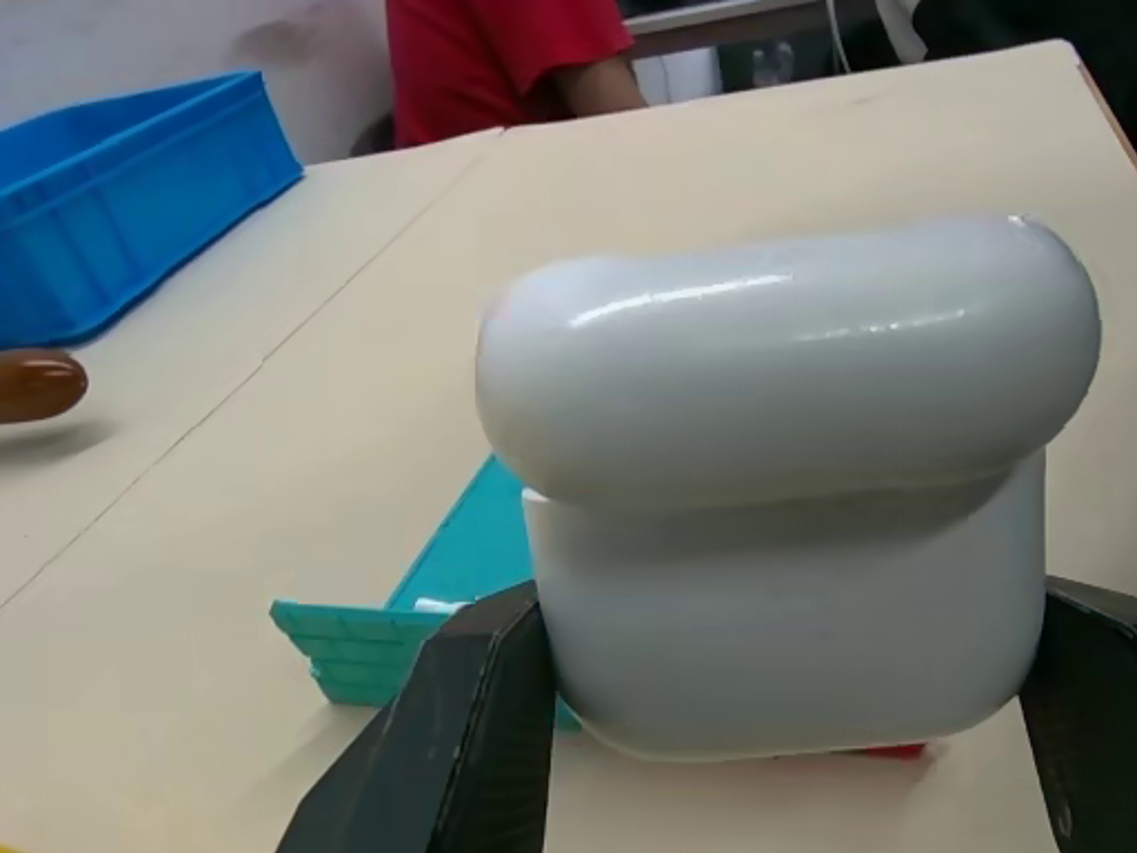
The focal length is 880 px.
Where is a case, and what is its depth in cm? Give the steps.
Pixel: (789, 500)
Edges: (530, 523), (1044, 469)
Size in pixels = √((1044 − 530)² + (523 − 469)²) = 517 px
Actual size ≈ 4.8 cm
Depth = focal length × actual size ÷ size in pixels = 880 × 4.8 ÷ 517 = 8.2 cm
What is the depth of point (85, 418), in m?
0.393
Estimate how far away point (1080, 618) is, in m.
0.080
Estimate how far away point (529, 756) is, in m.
0.081
